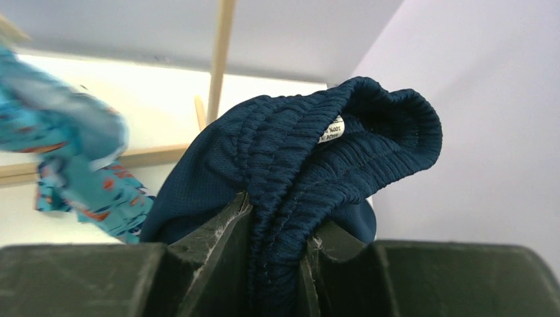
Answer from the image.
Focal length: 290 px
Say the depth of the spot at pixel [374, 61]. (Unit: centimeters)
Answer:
66.3 centimeters
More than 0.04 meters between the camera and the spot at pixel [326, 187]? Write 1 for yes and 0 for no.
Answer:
1
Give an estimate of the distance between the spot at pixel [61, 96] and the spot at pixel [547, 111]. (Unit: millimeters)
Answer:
488 millimeters
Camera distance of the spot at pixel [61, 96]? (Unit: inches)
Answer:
7.9 inches
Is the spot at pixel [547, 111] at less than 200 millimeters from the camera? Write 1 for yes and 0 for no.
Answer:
0
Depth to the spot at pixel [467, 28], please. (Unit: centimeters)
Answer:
43.1 centimeters
